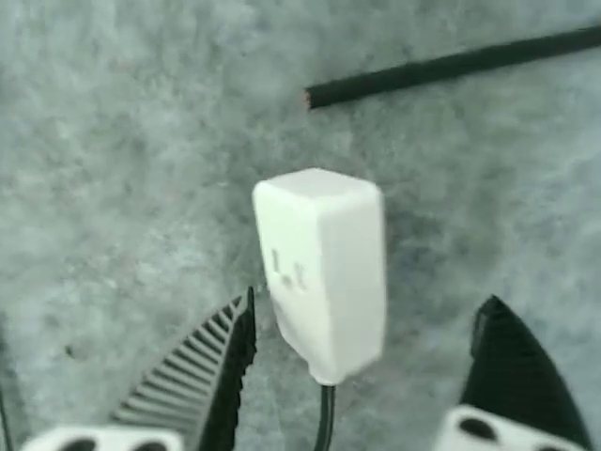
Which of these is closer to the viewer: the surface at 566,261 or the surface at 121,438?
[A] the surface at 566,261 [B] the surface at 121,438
B
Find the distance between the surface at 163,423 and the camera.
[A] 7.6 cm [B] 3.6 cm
A
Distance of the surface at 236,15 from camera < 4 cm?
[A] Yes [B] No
B
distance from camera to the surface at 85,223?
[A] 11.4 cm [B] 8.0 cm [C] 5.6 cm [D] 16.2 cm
A
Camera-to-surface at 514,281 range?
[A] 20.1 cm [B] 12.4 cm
B
